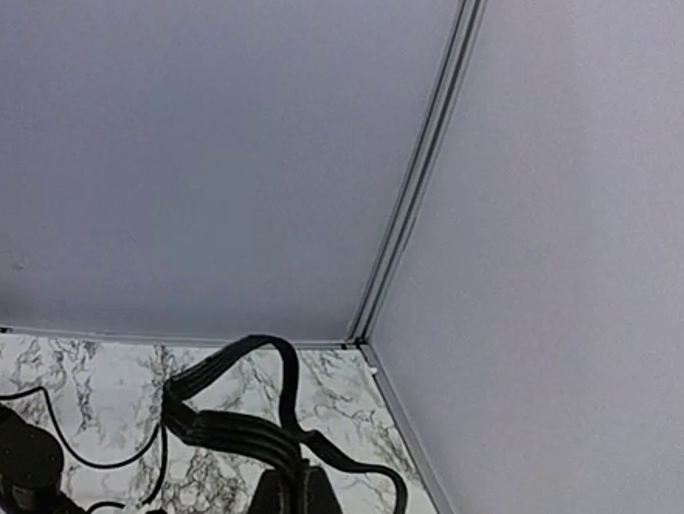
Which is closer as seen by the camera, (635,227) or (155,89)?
(635,227)

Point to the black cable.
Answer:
(248, 434)

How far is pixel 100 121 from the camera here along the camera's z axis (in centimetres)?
67.4

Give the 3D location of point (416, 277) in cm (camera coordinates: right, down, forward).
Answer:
(12.4, 3.4, 88.7)

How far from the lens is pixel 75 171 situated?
70.0 cm

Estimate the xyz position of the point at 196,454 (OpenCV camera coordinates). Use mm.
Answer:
(-192, 270, 675)

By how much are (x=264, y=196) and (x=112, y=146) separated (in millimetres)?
247

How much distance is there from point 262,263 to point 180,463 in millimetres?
367

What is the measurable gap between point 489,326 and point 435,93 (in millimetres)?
377

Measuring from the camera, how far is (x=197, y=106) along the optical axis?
0.712m

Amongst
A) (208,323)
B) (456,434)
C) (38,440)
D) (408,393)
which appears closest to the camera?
(38,440)

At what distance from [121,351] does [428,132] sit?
1.990ft

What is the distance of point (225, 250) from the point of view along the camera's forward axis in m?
0.856

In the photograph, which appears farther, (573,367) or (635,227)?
(573,367)

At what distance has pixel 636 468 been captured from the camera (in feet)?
1.489

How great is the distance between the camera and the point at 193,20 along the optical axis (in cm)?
64.3

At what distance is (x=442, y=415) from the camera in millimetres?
774

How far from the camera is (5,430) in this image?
361mm
